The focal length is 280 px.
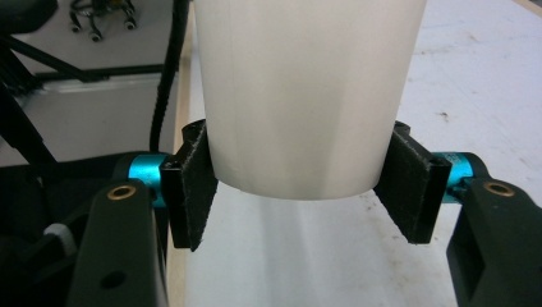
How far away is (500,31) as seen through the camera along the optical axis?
38.5 centimetres

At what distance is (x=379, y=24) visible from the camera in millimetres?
53

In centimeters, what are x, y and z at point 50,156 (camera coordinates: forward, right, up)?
(54.3, -43.4, -0.7)

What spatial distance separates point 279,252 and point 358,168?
0.149 metres

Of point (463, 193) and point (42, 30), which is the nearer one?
point (463, 193)

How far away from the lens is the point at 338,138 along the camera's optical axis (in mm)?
60

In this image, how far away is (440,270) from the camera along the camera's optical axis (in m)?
0.187

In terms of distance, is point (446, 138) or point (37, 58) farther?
point (37, 58)

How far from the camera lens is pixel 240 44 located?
0.055 m

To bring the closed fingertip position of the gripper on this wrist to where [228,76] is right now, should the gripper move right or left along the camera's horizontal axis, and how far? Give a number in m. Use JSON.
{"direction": "left", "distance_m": 0.018}

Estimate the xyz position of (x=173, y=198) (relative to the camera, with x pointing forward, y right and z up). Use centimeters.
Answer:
(6.4, -2.2, -1.1)

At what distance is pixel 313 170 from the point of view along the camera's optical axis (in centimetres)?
6.2

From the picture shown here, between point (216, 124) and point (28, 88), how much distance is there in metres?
1.796

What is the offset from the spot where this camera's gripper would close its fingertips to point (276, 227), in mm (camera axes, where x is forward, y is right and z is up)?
(98, -4, -49)

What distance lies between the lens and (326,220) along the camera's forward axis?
0.212 metres

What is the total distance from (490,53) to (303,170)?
1.371 ft

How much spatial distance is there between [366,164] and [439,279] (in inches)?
6.59

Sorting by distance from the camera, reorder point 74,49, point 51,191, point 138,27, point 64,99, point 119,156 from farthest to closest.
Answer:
point 138,27 > point 74,49 > point 64,99 > point 119,156 > point 51,191

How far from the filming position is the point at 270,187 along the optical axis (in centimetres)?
6.5

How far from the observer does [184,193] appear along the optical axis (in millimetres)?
63

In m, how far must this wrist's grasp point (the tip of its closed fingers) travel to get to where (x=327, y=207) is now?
0.118

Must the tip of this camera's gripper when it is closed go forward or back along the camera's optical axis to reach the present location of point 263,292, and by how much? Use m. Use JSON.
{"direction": "forward", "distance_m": 0.069}

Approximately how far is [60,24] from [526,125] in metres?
2.450

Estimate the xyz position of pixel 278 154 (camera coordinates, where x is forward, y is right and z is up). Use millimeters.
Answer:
(61, 2, 0)

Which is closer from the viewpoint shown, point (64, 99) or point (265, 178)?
point (265, 178)

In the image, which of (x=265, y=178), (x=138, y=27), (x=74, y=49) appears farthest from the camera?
(x=138, y=27)

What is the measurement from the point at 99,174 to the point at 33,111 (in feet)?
4.001
